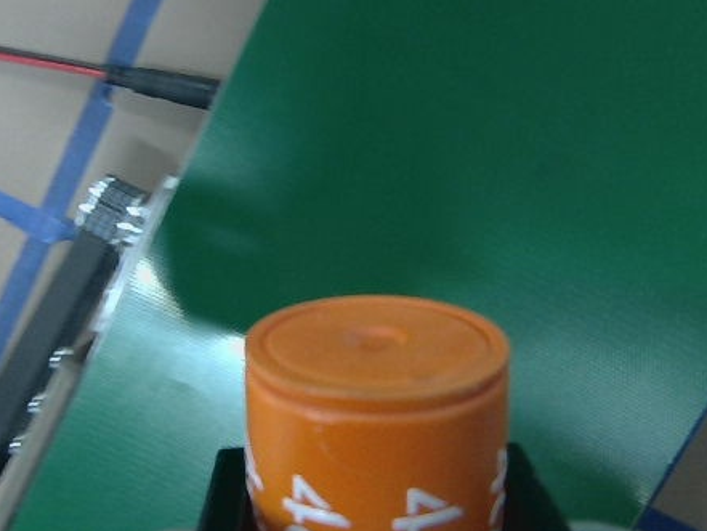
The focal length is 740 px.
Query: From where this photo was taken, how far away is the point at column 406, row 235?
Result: Approximately 19.1 centimetres.
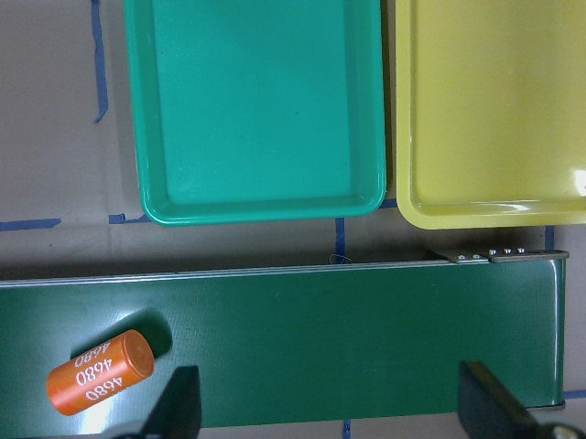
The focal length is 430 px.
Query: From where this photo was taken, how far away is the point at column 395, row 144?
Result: Approximately 45.1 centimetres.
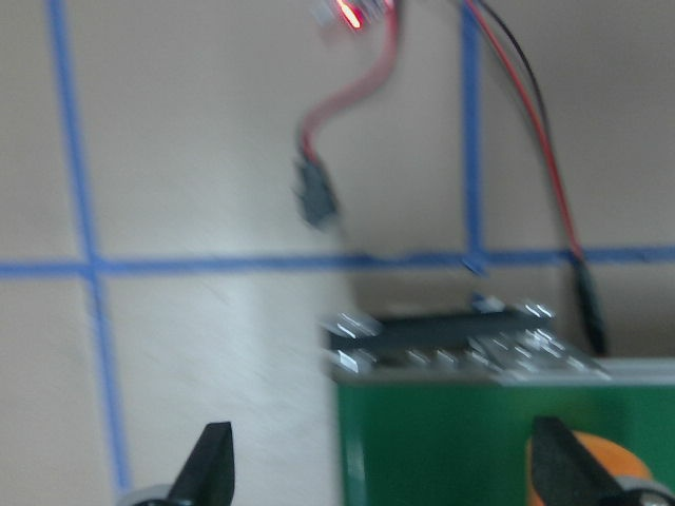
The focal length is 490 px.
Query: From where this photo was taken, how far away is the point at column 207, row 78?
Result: Approximately 28.9 centimetres.
